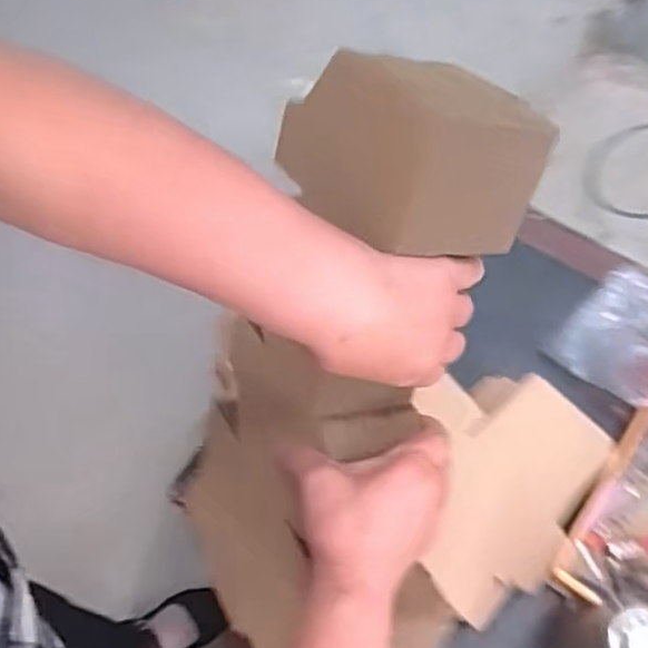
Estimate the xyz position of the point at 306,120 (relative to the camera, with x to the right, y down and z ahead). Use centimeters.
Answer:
(-1.2, -14.5, 51.8)

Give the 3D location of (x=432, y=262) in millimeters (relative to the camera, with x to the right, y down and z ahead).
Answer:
(61, -35, 405)

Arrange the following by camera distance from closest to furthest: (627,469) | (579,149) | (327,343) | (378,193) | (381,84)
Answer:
(327,343) → (381,84) → (378,193) → (627,469) → (579,149)

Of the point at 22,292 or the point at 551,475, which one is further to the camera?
the point at 22,292

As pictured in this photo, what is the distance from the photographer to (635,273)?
0.958m

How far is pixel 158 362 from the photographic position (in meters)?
1.427

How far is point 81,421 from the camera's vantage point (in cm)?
143.1

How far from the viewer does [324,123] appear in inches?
20.21

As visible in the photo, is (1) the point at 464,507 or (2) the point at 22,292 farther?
(2) the point at 22,292

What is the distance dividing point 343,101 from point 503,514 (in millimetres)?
496

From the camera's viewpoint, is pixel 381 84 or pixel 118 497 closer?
pixel 381 84

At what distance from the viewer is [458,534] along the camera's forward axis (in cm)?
77.9

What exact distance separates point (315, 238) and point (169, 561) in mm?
1176

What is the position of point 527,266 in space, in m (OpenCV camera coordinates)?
(0.298, -0.084, 1.045)

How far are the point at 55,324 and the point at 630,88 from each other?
5.947ft

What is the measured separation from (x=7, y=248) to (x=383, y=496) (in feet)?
3.844

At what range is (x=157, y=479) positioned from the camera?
141.1 centimetres

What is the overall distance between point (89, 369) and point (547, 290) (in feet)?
2.958

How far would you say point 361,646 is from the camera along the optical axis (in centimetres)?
36.8

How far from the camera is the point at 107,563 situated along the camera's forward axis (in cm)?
137.7

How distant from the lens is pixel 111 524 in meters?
1.401

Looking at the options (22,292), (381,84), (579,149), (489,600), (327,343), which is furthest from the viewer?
(579,149)

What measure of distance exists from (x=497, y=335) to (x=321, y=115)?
544 mm
